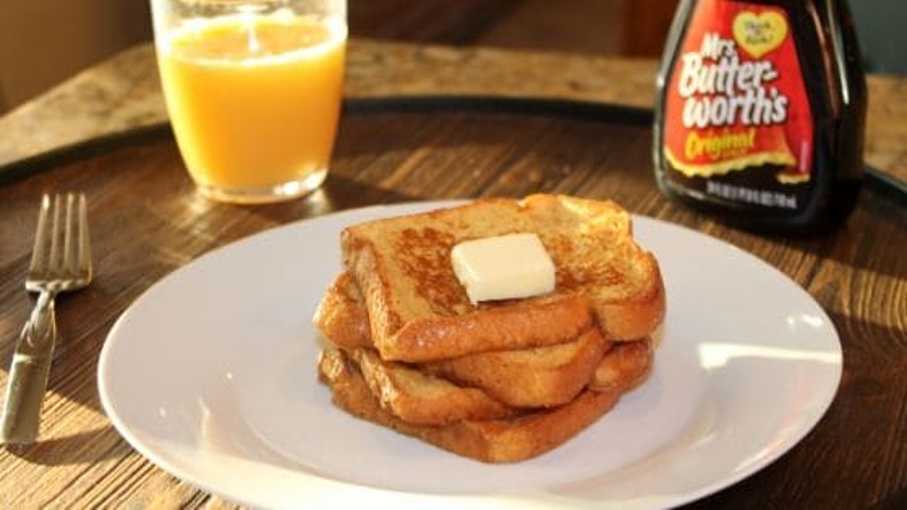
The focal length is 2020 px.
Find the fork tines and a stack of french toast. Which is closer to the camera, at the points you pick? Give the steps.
Fork tines: pixel (62, 238), depth ≈ 83.8 cm
Stack of french toast: pixel (499, 340), depth ≈ 67.5 cm
Compare the depths: 67.5 < 83.8
Closer to the camera: stack of french toast
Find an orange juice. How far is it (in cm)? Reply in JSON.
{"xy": [255, 101], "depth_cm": 88.1}
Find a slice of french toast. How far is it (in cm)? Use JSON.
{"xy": [465, 327], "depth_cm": 67.2}
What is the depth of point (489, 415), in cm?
67.9
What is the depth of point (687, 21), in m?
0.852
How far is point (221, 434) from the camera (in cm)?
68.1
